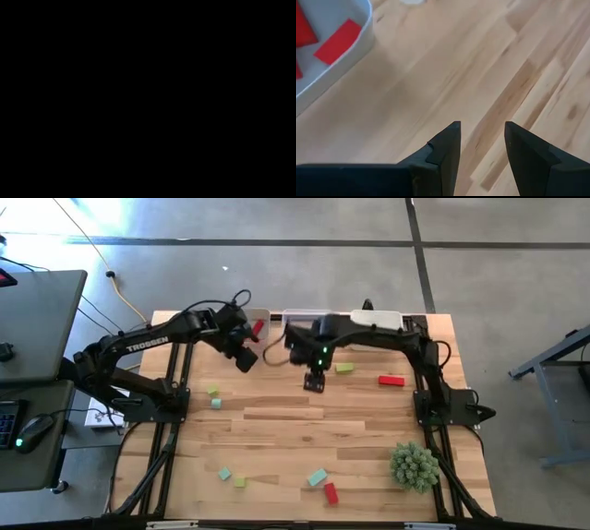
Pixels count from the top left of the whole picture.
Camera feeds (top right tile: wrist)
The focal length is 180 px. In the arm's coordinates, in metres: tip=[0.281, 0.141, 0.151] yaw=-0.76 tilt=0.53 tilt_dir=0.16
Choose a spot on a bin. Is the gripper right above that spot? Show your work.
Bin: at (327, 60)
Spot straight below the gripper: (440, 119)
Error right in the image ~ -0.136 m
Error up in the image ~ 0.071 m
Image right, in the arm's axes = (cos(yaw), sin(yaw)) = (cos(-0.76), sin(-0.76)) = (0.725, -0.689)
Image up, in the arm's axes = (-sin(yaw), cos(yaw)) = (0.689, 0.725)
Move = error right * image right + error up * image up = -0.136 * (0.725, -0.689) + 0.071 * (0.689, 0.725) = (-0.050, 0.145) m
Goal = tip + move = (0.281, 0.141) + (-0.050, 0.145) = (0.231, 0.286) m
Distance to move = sqrt((-0.050)**2 + 0.145**2) = 0.153 m
Lined up (within 0.02 m)? 0.153 >= 0.02, so no
